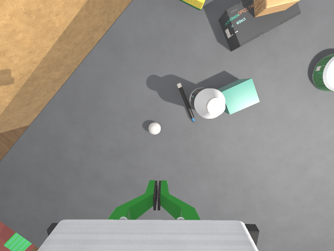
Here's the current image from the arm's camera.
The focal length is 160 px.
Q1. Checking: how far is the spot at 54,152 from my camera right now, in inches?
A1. About 17.9 in from the camera.

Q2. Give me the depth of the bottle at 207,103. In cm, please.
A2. Close to 27.4 cm.

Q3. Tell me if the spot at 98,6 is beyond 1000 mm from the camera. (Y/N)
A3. N

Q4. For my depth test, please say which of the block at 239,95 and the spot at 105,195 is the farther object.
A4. The spot at 105,195 is more distant.

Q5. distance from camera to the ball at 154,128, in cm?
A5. 39.8 cm, roughly.

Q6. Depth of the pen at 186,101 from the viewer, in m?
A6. That's 0.400 m.

